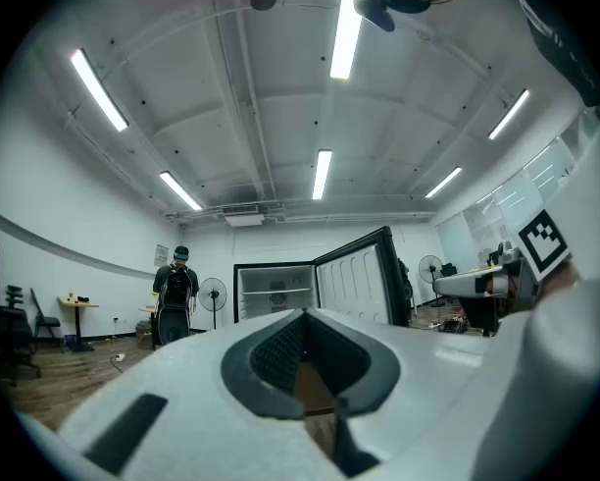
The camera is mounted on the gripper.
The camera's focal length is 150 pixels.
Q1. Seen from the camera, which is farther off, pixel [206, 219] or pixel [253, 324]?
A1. Pixel [206, 219]

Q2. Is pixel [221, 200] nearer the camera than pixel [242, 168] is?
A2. No

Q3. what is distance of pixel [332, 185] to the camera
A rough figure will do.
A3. Roughly 3.9 metres

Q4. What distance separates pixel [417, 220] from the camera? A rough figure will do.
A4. Roughly 4.2 metres

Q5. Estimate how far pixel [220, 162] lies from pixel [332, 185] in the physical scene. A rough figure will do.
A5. Roughly 2.8 metres

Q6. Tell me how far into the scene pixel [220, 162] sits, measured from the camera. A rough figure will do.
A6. Roughly 2.6 metres

